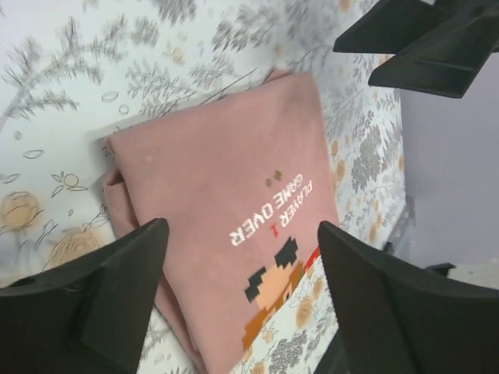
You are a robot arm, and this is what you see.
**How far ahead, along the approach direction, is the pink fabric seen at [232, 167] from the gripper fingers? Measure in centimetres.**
Still 9.0 cm.

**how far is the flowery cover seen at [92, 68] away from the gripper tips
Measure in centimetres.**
Something like 13.0 cm.

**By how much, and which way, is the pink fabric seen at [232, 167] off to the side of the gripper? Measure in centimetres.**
About 0.8 cm left.

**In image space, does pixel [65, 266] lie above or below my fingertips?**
In the image, pixel [65, 266] is below the fingertips.

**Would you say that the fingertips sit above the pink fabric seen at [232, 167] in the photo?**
No.

